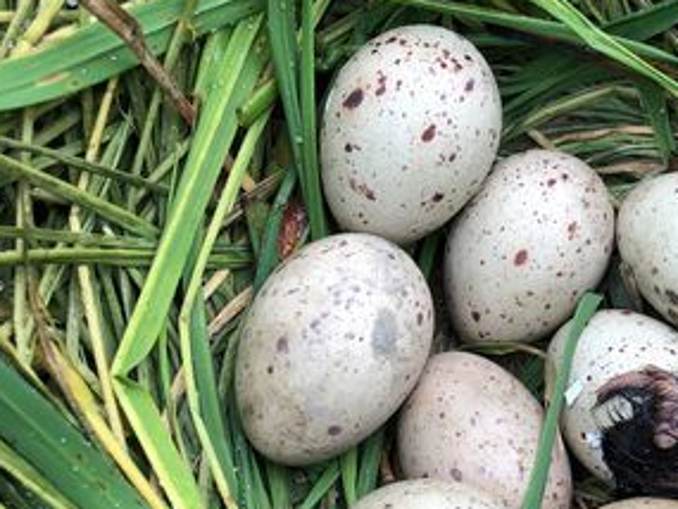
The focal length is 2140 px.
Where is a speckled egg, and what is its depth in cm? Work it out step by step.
Pixel: (331, 348)
Opposite edges: (267, 455), (391, 246)
Size in the image = √((391 - 267)² + (455 - 246)²) = 243 px
Physical size ≈ 4.1 cm
Distance from the camera = focal length × physical size / size in the image = 2140 × 4.1 / 243 = 36.1 cm
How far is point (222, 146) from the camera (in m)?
0.360
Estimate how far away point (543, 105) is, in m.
0.403
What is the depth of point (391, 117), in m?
0.364
